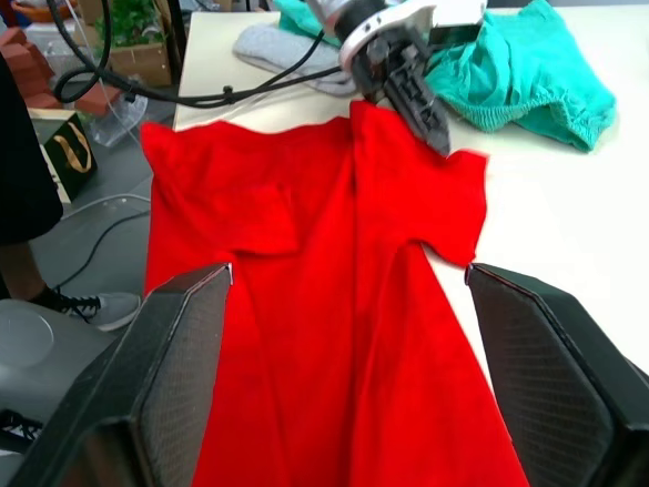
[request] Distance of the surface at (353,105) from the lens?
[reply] 34.8 centimeters.
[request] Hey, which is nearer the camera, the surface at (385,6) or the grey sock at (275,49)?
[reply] The surface at (385,6).
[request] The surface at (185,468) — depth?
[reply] 7.0 centimeters.
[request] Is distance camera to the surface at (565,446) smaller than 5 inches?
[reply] Yep.
